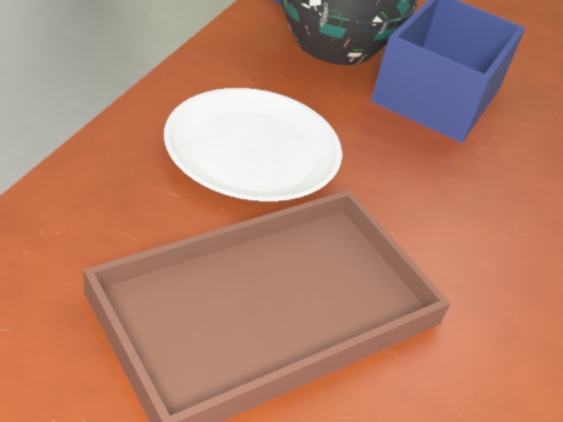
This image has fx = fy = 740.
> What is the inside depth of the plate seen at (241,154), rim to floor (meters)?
approximately 0.011 metres
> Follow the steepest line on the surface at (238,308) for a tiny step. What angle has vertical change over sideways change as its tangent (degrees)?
approximately 0 deg
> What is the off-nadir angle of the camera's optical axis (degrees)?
approximately 47 deg
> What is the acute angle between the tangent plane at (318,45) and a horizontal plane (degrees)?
approximately 62 deg
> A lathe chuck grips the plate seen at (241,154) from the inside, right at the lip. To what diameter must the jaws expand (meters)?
approximately 0.155 metres
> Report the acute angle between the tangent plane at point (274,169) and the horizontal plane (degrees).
approximately 0 deg
